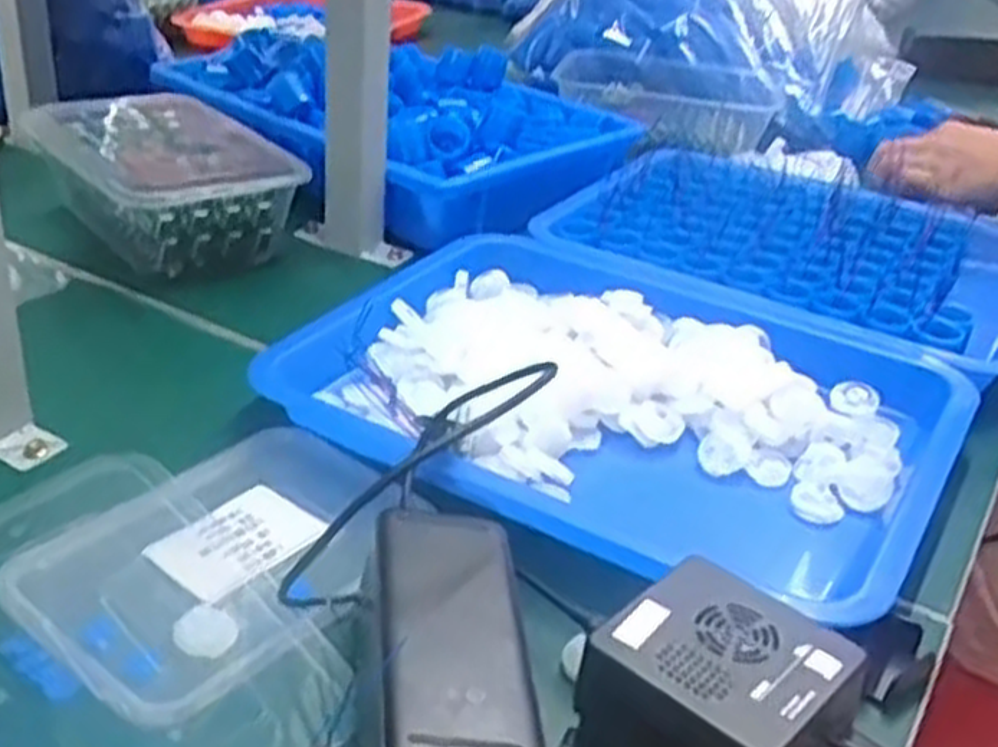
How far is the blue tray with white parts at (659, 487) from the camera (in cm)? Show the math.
Endpoints: (263, 351), (920, 547)
True span ~ 37.3 cm
Span in the image = sqrt((920 - 263)**2 + (547 - 351)**2) = 686 px
Focal length ~ 1090 px
Depth = focal length * true span / span in the image = 1090 * 37.3 / 686 = 59.3 cm
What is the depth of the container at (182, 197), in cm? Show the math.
Endpoints: (26, 113), (279, 244)
True span ~ 20.4 cm
Span in the image = sqrt((279 - 26)**2 + (244 - 113)**2) = 285 px
Depth = focal length * true span / span in the image = 1090 * 20.4 / 285 = 78.0 cm
